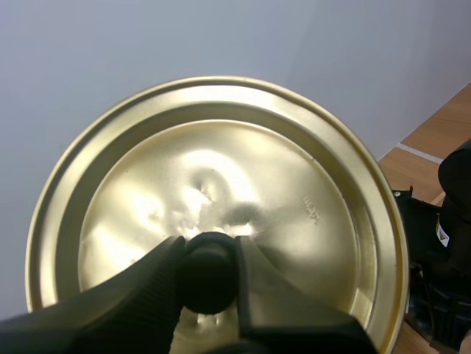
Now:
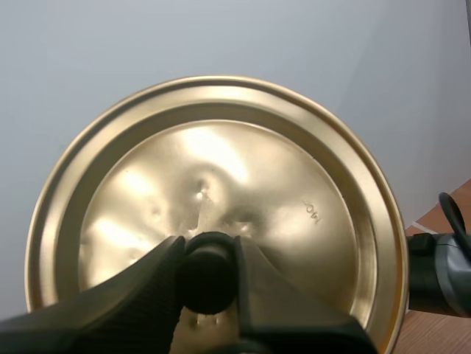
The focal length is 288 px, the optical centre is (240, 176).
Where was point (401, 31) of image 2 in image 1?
out of view
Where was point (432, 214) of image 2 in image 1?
[418, 135]
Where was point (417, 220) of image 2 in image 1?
[402, 141]
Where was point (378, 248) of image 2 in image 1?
moved
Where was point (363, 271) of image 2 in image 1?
moved
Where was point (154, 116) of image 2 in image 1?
moved
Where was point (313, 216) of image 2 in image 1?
moved
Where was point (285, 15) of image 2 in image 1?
out of view
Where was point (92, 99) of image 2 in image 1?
out of view
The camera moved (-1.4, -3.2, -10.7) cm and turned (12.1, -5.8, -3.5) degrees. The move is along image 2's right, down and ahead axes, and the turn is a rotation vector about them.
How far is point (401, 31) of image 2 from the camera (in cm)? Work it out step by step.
Same point in image 1: out of view, so can't triangulate
Depth by eye: about 52.7 cm
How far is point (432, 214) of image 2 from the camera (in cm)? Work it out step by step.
Same point in image 1: (418, 135)
Lens distortion: small
With the camera's turn undone = (418, 135) rotated by (-12.1, 5.8, 3.5) degrees = (461, 208)
Parallax in x = 461 - 432 = 29 px
Pixels from centre = 461 - 240 = 221 px
Depth = (focal length * move right - pixels from centre * move ahead) / parallax = (288 * (-1.4) - 221 * (-10.7)) / 29 = (-403.2 - (-2364.7)) / 29 = 1961.5 / 29 = 67.6 cm
